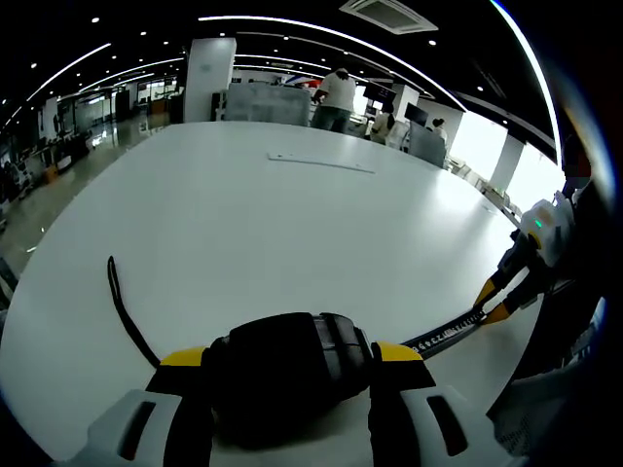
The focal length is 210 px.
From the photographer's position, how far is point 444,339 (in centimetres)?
16.6

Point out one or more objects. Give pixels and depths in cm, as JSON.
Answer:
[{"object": "black tape measure", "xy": [292, 384], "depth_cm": 6.8}]

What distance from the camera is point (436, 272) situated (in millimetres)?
245

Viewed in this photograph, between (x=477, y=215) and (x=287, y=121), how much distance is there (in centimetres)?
98.0

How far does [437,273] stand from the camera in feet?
0.799

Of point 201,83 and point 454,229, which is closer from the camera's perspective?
point 454,229

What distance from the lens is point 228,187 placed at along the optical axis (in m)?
0.304

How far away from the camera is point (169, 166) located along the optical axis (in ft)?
1.108

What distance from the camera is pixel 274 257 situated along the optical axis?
214mm

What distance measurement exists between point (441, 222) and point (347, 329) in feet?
1.342

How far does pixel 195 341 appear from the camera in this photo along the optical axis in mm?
133

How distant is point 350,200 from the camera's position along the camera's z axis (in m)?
0.341

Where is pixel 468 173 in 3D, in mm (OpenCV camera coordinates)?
(4046, -1765, 3566)

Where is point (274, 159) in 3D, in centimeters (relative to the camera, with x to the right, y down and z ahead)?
(-6.2, -19.3, 42.6)

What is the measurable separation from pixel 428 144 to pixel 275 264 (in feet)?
5.495

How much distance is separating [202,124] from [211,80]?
3.685 metres

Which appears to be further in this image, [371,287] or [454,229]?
[454,229]

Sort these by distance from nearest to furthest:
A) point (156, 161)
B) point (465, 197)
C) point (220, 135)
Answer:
point (156, 161)
point (220, 135)
point (465, 197)
